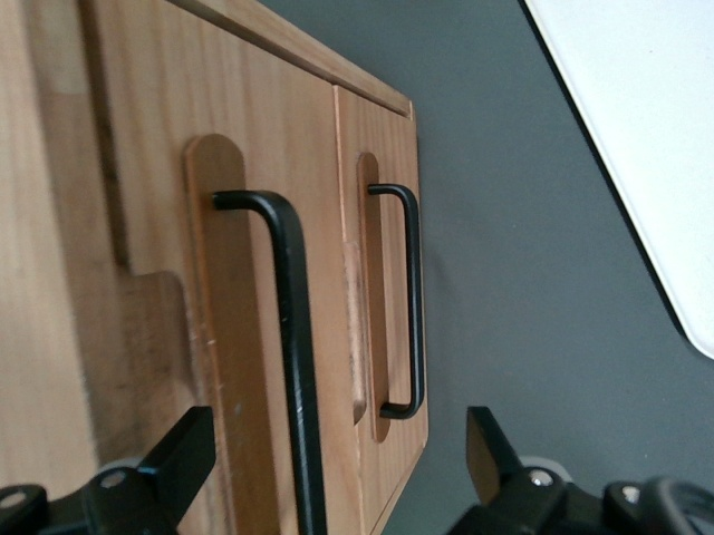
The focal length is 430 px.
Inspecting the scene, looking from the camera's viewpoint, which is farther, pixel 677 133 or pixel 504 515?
pixel 677 133

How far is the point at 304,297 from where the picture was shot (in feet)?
0.516

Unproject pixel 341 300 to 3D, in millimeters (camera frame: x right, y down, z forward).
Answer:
(-12, 20, 264)

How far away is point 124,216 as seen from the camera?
0.131 metres

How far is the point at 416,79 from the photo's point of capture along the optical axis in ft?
1.282

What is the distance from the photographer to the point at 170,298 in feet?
0.474

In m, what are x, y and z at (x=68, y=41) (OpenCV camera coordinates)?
(-0.081, -0.063, 0.118)

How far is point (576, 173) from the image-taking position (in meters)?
0.352

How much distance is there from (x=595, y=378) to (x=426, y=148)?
25.5 cm

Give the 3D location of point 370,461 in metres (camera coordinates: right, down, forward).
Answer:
(0.006, 0.137, 0.301)

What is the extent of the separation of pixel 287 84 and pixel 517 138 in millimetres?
228

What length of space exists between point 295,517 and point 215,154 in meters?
0.172

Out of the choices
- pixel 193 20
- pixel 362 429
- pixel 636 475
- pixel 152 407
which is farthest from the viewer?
pixel 636 475

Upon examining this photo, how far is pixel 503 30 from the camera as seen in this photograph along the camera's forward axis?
35.5cm

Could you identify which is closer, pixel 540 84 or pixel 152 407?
pixel 152 407

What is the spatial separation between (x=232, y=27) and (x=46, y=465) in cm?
17.3

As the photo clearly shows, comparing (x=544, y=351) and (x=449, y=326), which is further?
(x=449, y=326)

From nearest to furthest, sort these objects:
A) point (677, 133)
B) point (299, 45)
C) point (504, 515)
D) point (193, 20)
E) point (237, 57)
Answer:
1. point (504, 515)
2. point (193, 20)
3. point (237, 57)
4. point (299, 45)
5. point (677, 133)

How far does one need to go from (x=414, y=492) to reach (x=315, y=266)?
35.4 cm

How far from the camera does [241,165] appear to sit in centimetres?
18.0

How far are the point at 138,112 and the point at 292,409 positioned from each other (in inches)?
4.49

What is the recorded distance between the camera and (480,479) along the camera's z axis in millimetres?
117

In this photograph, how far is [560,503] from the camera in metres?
0.087
